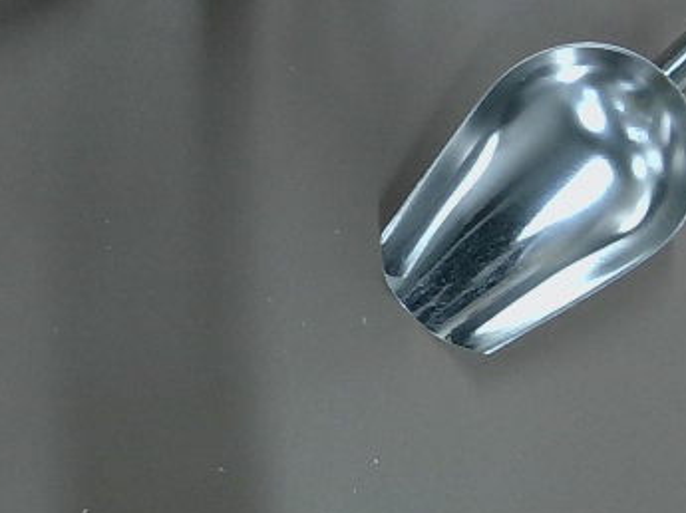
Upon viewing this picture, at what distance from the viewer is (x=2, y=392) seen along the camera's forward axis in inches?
16.65

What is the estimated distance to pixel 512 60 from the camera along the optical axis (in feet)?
1.385

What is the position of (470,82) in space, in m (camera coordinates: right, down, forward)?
(0.059, -0.081, 0.422)

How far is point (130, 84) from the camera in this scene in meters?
0.424

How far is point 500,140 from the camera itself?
1.280 feet

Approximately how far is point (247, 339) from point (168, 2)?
6.30 inches

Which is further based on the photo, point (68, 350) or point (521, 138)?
point (68, 350)

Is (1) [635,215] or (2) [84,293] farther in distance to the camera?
(2) [84,293]

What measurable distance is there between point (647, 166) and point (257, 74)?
17.8 centimetres

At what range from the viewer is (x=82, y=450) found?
42.2 cm

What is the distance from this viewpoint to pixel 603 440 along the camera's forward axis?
0.419 meters

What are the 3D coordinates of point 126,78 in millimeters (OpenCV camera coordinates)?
(-100, -82, 424)

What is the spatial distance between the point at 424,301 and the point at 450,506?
9.4cm

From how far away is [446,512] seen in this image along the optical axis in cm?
41.9

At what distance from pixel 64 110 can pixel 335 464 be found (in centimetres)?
20.4

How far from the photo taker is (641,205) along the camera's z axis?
1.267ft

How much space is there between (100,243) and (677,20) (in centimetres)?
28.6

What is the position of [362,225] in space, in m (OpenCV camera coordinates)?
(0.009, -0.014, 0.422)

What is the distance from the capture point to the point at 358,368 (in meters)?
0.421

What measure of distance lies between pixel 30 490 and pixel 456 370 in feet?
0.657

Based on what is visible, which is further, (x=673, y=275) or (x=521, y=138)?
(x=673, y=275)
